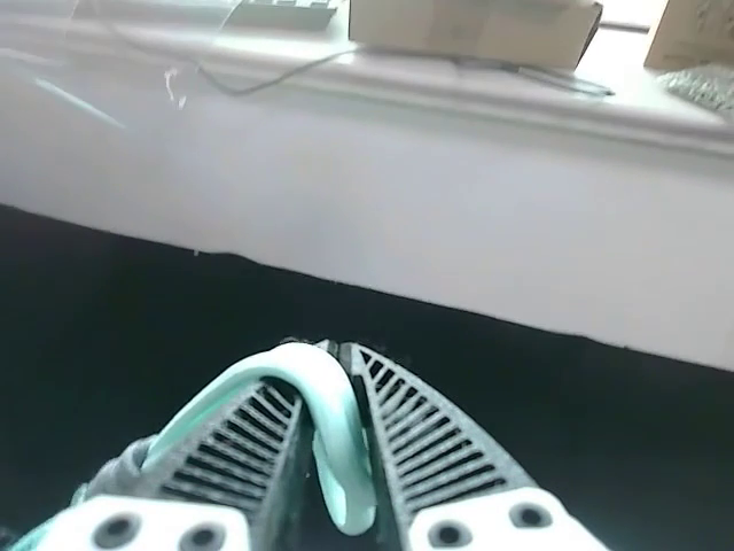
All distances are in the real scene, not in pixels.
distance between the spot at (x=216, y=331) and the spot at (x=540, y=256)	35.1 cm
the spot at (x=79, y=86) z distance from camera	52.9 cm
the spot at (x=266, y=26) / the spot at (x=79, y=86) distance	22.5 cm
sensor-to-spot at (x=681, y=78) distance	42.2 cm
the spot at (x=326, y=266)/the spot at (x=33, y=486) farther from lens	The spot at (x=326, y=266)
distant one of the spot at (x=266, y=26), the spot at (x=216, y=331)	The spot at (x=216, y=331)
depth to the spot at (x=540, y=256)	50.5 cm
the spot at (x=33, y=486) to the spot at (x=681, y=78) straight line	63.2 cm
